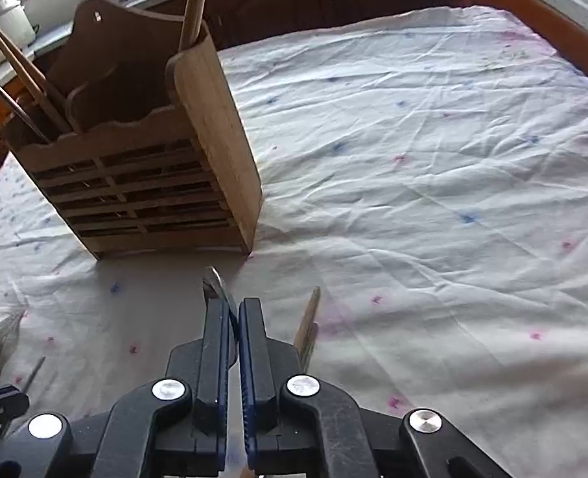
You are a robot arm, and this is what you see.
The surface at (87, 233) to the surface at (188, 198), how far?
4.3 inches.
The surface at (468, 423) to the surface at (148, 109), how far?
10.6 inches.
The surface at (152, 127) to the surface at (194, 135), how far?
1.0 inches.
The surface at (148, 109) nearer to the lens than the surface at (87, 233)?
Yes.
